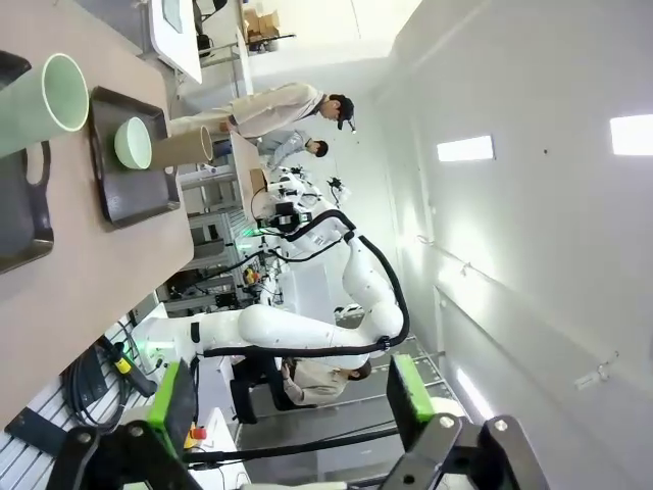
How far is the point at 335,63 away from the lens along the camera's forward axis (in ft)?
14.831

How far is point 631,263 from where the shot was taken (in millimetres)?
1669

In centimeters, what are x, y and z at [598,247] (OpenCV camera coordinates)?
(184.6, -3.3, 195.9)

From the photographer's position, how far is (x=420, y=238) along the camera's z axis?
5.043 meters

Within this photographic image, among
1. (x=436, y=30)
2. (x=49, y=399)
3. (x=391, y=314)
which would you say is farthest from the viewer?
(x=436, y=30)

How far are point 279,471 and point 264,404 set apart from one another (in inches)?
31.69

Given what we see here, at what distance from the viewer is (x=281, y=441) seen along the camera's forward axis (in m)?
3.921

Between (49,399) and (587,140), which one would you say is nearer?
(49,399)

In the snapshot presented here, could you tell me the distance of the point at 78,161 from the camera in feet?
1.779

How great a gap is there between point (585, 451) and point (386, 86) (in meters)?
5.175

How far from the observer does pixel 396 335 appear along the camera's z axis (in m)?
1.055

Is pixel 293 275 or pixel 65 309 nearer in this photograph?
pixel 65 309

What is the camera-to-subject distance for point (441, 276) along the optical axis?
4630 mm

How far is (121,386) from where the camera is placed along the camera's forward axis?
76.9 centimetres

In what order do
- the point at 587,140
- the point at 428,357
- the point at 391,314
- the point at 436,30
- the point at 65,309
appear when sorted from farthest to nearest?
1. the point at 428,357
2. the point at 436,30
3. the point at 587,140
4. the point at 391,314
5. the point at 65,309

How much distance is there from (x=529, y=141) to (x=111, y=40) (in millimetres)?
2851

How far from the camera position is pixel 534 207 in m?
2.620

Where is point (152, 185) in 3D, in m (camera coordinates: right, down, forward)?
(-0.415, -0.168, 0.853)

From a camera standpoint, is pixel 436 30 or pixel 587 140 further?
pixel 436 30

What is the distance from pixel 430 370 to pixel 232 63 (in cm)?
484.0

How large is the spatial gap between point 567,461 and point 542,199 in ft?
7.299

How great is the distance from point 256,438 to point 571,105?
4.458 metres

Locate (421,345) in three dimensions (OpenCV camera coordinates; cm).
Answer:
(162.2, 146.3, 556.0)
